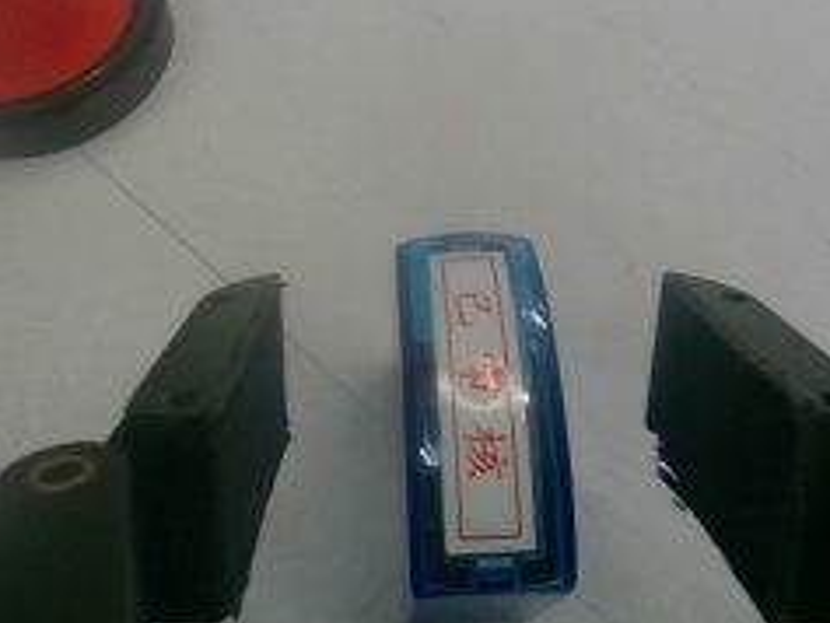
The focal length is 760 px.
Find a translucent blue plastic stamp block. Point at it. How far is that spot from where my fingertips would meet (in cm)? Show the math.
Where the fingertips would meet: pixel (461, 333), depth ≈ 11.2 cm
Translucent blue plastic stamp block: pixel (492, 551), depth ≈ 8.7 cm
Ahead = object depth - fingertip depth = 8.7 - 11.2 = -2.5 cm
Right of the fingertips ≈ 0.2 cm
Down from the fingertips ≈ 2.3 cm
Total distance = √(ahead² + right² + down²) = √((-2.5)² + 0.2² + 2.3²) = 3.4 cm
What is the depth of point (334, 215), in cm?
16.8
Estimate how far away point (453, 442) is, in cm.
9.0
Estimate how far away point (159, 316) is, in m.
0.158
